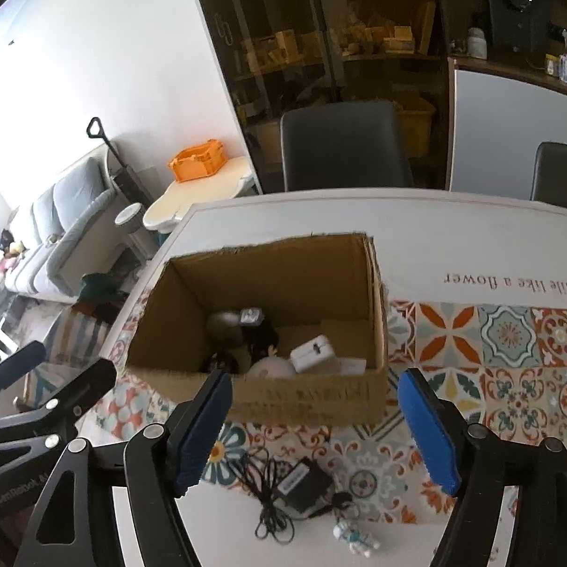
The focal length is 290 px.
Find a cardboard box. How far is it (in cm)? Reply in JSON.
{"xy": [310, 397], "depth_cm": 22.2}
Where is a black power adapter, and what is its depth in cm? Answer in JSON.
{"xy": [303, 484], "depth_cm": 24.7}
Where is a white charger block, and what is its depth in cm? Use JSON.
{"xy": [314, 353], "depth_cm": 29.5}
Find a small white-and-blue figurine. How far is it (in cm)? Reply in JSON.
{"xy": [355, 538], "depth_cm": 20.6}
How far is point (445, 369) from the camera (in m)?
0.323
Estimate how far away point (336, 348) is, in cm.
35.9
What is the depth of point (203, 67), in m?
1.072
